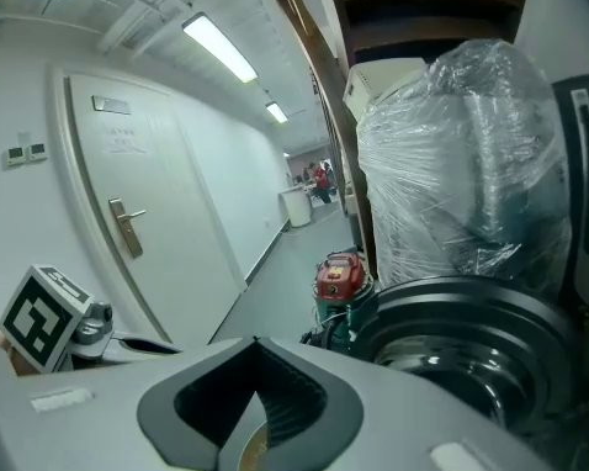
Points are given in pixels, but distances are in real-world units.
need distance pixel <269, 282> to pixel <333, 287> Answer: 113.5 centimeters.
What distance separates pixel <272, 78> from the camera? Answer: 241.9 centimeters.
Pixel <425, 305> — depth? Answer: 23.9 centimeters.
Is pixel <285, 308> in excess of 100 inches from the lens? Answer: No.
